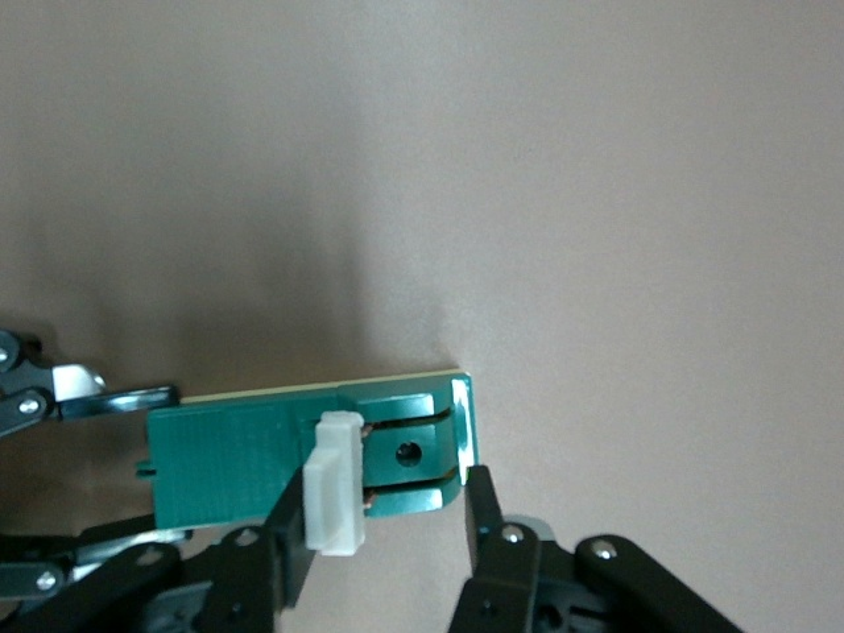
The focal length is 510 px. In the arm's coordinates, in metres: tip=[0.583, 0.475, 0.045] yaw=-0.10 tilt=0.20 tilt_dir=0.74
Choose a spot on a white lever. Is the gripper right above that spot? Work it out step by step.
White lever: at (332, 482)
Spot straight below the gripper: (390, 496)
Error right in the image ~ -0.018 m
Error up in the image ~ 0.012 m
Image right, in the arm's axes = (cos(yaw), sin(yaw)) = (cos(-0.10), sin(-0.10)) = (0.995, -0.100)
Image up, in the arm's axes = (-sin(yaw), cos(yaw)) = (0.100, 0.995)
Move = error right * image right + error up * image up = -0.018 * (0.995, -0.100) + 0.012 * (0.100, 0.995) = (-0.017, 0.014) m
Target = tip + move = (0.583, 0.475) + (-0.017, 0.014) = (0.566, 0.489) m
Distance to move = sqrt((-0.017)**2 + 0.014**2) = 0.022 m
Lined up (within 0.02 m)? 0.022 >= 0.02, so no
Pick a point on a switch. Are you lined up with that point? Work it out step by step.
Switch: at (238, 455)
Spot straight below the gripper: (390, 496)
Error right in the image ~ -0.052 m
Error up in the image ~ 0.012 m
Image right, in the arm's axes = (cos(yaw), sin(yaw)) = (cos(-0.10), sin(-0.10)) = (0.995, -0.100)
Image up, in the arm's axes = (-sin(yaw), cos(yaw)) = (0.100, 0.995)
Move = error right * image right + error up * image up = -0.052 * (0.995, -0.100) + 0.012 * (0.100, 0.995) = (-0.051, 0.017) m
Target = tip + move = (0.583, 0.475) + (-0.051, 0.017) = (0.532, 0.492) m
Distance to move = sqrt((-0.051)**2 + 0.017**2) = 0.054 m
Lined up (within 0.02 m)? 0.054 >= 0.02, so no
